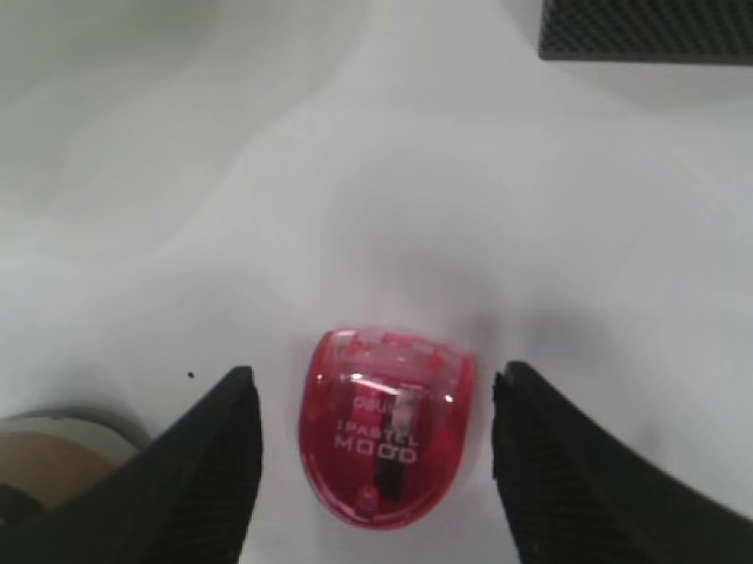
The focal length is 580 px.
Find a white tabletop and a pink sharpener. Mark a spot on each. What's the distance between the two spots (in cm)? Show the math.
White tabletop: pixel (471, 213), depth ≈ 13.9 cm
Pink sharpener: pixel (390, 424), depth ≈ 12.1 cm
Gap across the image ≈ 5.0 cm
Depth gap = 13.9 − 12.1 = 1.8 cm
Distance = √(gap across the image² + depth gap²) = √(5.0² + 1.8²) = 5.3 cm
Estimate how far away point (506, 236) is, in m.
0.14
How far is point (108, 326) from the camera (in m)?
0.15
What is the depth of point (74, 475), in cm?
12.4
